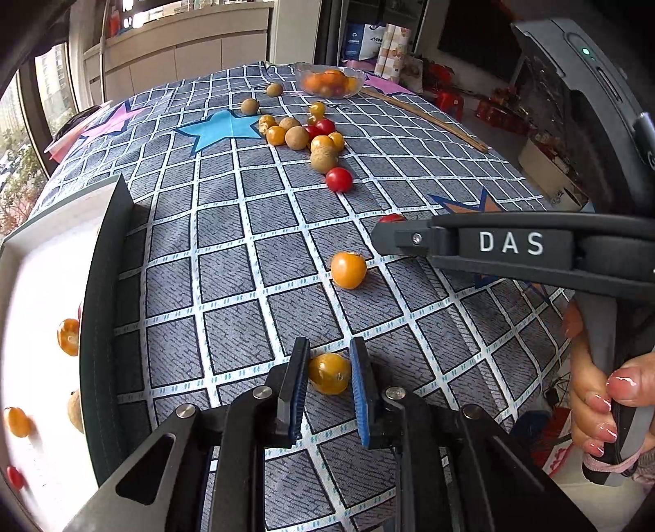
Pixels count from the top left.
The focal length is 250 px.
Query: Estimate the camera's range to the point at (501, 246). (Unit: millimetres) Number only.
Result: 54
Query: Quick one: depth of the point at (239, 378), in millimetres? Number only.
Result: 115
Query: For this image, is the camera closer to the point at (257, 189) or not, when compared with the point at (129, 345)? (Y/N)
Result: N
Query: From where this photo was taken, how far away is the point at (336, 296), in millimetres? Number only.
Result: 149
